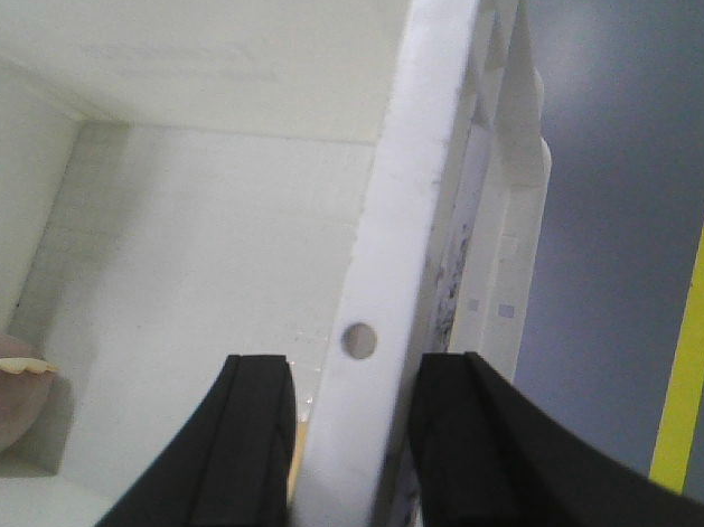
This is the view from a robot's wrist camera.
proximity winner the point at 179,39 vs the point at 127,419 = The point at 179,39.
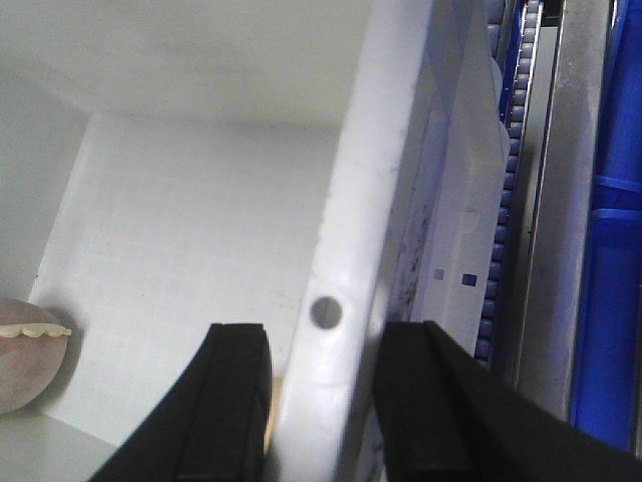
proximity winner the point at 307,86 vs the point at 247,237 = The point at 307,86.
